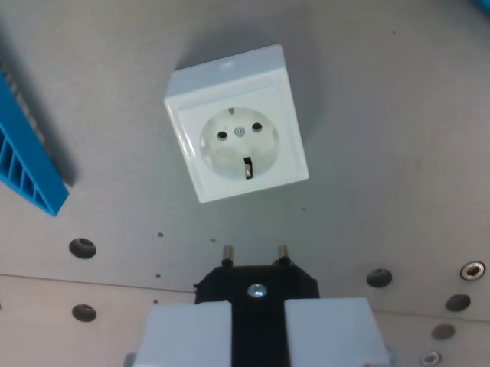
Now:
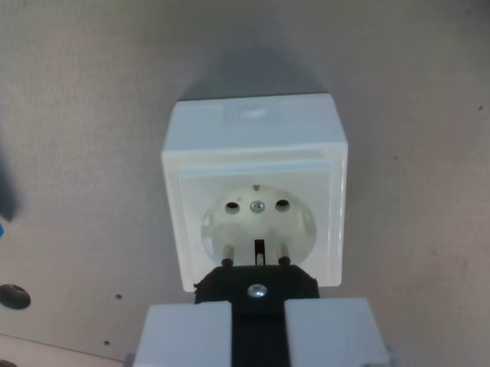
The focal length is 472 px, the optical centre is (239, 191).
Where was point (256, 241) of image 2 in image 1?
[244, 158]
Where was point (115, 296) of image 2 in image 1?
[158, 234]
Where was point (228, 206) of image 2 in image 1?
[219, 135]
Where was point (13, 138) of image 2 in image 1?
[65, 120]
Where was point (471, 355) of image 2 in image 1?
[448, 241]
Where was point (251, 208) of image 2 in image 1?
[235, 133]
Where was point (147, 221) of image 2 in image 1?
[169, 169]
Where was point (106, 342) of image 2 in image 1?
[157, 276]
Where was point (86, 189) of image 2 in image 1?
[122, 151]
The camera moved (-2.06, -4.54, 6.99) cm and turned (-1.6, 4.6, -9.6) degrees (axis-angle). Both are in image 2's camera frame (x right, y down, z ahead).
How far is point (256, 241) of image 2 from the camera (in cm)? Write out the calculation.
In image 1: (244, 158)
Lens distortion: small
Corrected for the turn = (244, 158) rotated by (1.6, -4.6, 9.6) degrees = (213, 143)
Parallax in y = 143 - 241 = -98 px
Pixels from centre = 143 - 191 = -48 px
Depth = (focal length * move down - pixels from centre * move ahead) / parallax = (472 * (-4.54) - (-48) * 6.99) / (-98) = (-2142.88 - (-335.52)) / (-98) = -1807.36 / (-98) = 18.4 cm
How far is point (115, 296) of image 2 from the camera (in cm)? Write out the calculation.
In image 1: (158, 234)
Lens distortion: small
Corrected for the turn = (158, 234) rotated by (1.6, -4.6, 9.6) degrees = (114, 204)
Parallax in y = 204 - 296 = -92 px
Pixels from centre = 204 - 191 = 13 px
Depth = (focal length * move down - pixels from centre * move ahead) / parallax = (472 * (-4.54) - 13 * 6.99) / (-92) = (-2142.88 - 90.87) / (-92) = -2233.75 / (-92) = 24.3 cm
